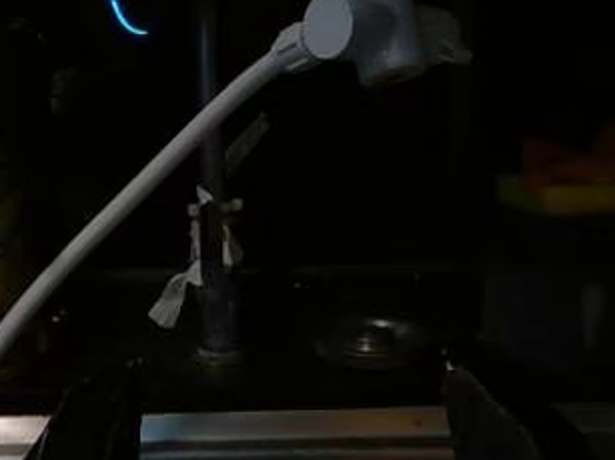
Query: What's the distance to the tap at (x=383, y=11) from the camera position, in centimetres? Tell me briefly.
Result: Depth: 35.7 cm.
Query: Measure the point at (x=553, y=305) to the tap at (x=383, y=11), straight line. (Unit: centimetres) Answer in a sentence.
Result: That's roughly 26.3 cm.
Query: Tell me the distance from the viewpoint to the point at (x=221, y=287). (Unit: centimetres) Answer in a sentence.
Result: The camera is 50.0 cm from the point at (x=221, y=287).
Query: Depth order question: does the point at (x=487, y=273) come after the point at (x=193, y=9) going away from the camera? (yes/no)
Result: yes
